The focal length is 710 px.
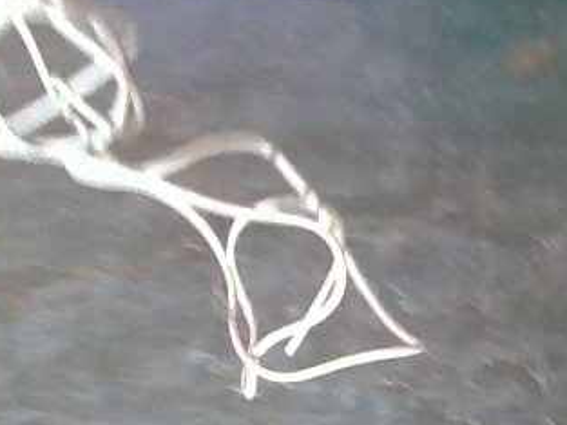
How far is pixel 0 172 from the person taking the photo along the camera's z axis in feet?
1.263

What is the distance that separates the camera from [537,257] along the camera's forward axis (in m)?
0.211

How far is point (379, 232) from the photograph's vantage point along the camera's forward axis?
24.5 cm

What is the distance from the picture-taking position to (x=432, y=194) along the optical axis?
0.802ft

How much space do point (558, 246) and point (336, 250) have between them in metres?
0.077

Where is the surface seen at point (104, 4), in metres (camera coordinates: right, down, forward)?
(-0.107, -0.126, 0.446)

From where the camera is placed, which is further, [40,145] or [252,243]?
[40,145]

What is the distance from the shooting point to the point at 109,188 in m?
0.333

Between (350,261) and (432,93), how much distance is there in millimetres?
78

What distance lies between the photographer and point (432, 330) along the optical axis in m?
0.214

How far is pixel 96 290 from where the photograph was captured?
296 millimetres

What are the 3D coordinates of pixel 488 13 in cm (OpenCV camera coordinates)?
(8.4, -8.2, 28.5)

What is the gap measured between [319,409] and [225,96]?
0.550 ft

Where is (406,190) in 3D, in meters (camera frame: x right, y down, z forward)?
(0.044, -0.008, 0.251)

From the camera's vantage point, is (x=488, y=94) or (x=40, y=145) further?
(x=40, y=145)

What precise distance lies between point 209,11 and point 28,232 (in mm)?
147

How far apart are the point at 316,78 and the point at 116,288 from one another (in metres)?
0.122

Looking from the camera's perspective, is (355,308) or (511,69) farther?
(511,69)

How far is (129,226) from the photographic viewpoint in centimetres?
31.0

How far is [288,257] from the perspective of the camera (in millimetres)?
258

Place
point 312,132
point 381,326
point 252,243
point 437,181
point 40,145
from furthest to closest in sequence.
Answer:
1. point 40,145
2. point 312,132
3. point 252,243
4. point 437,181
5. point 381,326

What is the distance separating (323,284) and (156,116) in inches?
5.82

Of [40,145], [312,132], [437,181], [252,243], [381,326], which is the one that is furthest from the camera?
[40,145]
